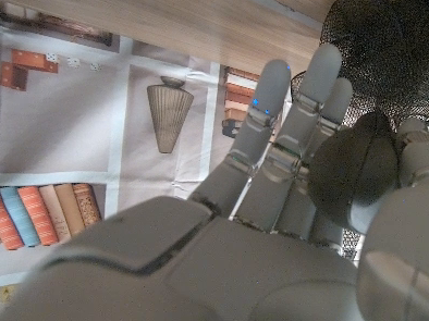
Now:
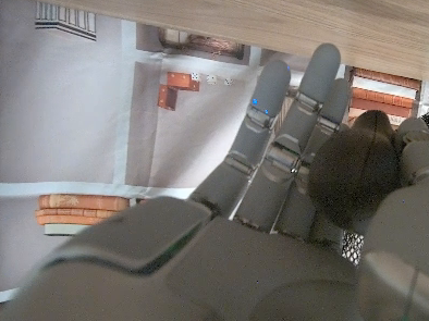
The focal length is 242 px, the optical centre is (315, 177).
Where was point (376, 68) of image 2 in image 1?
[246, 69]
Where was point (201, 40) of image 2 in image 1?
[57, 21]
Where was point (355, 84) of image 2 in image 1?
[231, 80]
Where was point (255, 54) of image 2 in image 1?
[125, 43]
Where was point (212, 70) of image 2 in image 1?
[74, 53]
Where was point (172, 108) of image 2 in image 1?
[22, 88]
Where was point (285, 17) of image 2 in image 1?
[155, 23]
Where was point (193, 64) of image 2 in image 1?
[47, 44]
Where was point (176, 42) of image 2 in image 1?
[22, 18]
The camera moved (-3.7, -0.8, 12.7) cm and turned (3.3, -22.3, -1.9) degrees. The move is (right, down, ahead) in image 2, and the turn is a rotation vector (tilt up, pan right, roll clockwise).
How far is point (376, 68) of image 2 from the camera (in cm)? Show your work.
In image 1: (246, 69)
Lens distortion: small, but non-square pixels can throw off triangulation
Estimated depth ≈ 42.5 cm
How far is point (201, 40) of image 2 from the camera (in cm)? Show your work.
In image 1: (57, 21)
Lens distortion: small, but non-square pixels can throw off triangulation
Estimated depth ≈ 38.8 cm
